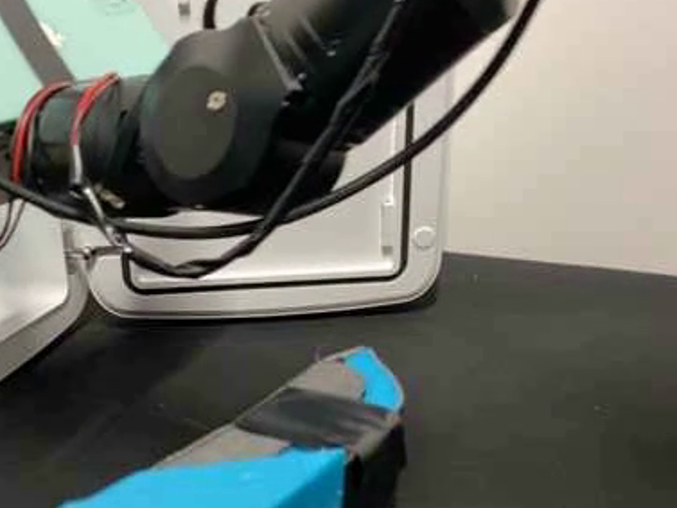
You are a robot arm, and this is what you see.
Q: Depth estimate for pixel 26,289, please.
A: Depth: 58.5 centimeters.
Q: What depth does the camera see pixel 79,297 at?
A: Estimated at 59.7 centimeters.
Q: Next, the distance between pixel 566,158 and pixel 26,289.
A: About 45.9 centimeters, straight-line.
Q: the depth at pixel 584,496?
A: 41.3 centimeters.
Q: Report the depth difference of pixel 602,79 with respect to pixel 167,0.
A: 14.9 centimeters farther.
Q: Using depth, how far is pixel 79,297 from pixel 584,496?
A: Around 37.8 centimeters.
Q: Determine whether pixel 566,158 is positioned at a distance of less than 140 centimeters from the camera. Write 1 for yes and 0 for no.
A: 1
